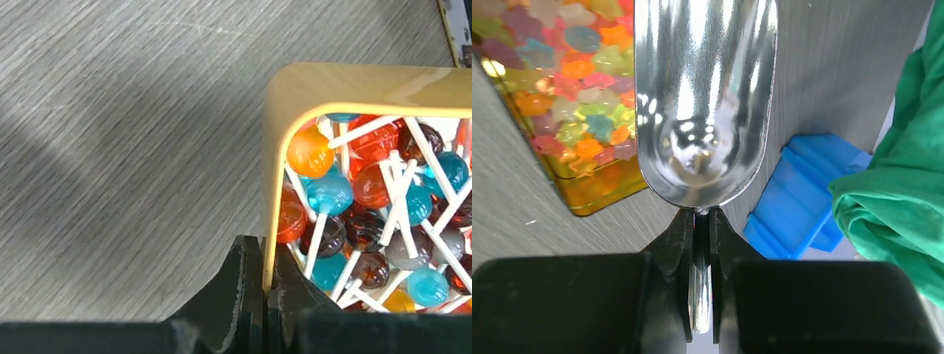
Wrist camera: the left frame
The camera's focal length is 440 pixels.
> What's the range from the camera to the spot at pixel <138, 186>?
180 mm.
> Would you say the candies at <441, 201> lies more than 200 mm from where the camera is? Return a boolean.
False
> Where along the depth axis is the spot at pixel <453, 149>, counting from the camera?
153 mm.
